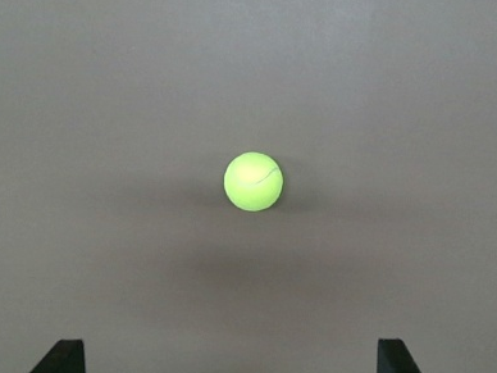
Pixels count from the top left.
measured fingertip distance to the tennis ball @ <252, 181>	15 in
